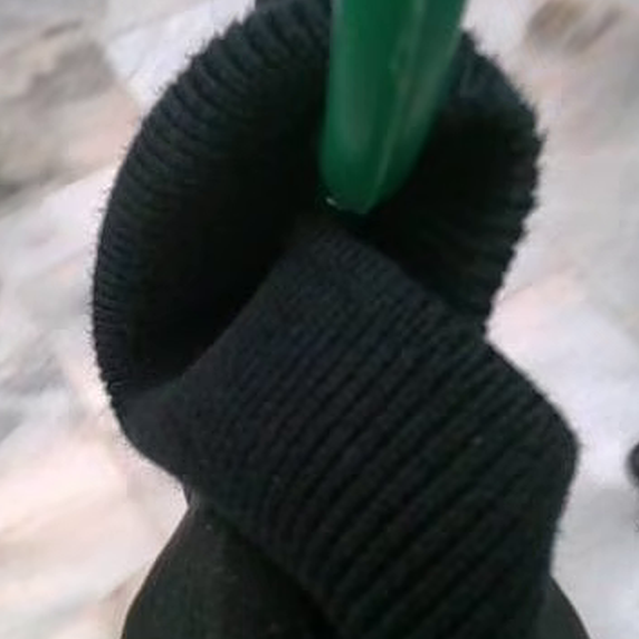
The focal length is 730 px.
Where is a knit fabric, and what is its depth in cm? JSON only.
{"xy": [297, 361], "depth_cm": 5.9}
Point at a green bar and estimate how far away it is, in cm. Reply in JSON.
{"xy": [399, 2], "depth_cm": 5.9}
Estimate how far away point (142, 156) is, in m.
0.065
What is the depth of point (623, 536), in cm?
70.2
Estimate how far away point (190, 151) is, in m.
0.062
